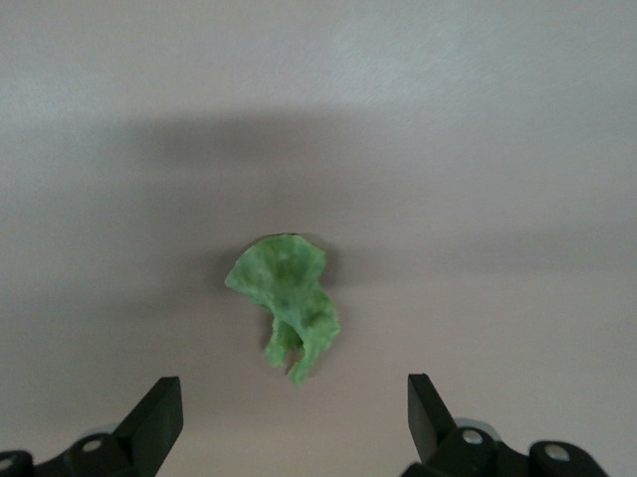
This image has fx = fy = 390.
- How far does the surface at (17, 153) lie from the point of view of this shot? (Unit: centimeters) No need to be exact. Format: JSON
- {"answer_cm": 27}
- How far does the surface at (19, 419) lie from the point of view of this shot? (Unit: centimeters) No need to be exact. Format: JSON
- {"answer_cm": 35}
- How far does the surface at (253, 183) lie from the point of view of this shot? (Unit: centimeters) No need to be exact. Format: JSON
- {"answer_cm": 28}
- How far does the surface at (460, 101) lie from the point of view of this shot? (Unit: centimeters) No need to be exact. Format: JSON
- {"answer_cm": 26}
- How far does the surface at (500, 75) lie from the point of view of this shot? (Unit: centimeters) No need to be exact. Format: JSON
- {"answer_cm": 25}
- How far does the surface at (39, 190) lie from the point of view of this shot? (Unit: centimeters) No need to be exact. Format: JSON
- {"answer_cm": 28}
